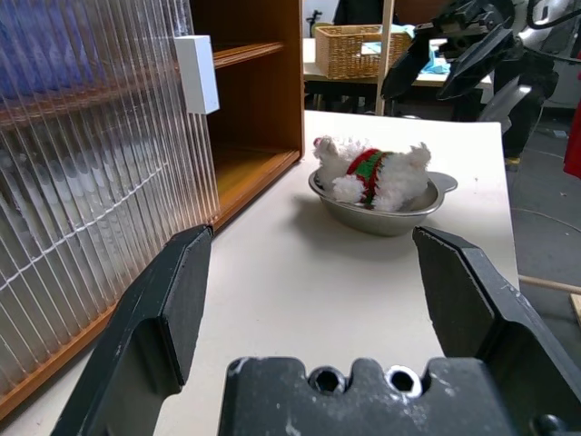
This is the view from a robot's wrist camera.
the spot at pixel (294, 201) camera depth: 438 mm
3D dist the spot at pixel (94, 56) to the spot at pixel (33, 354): 181 mm
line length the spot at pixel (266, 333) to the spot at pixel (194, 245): 182 mm
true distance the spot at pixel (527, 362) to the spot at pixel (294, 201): 377 mm
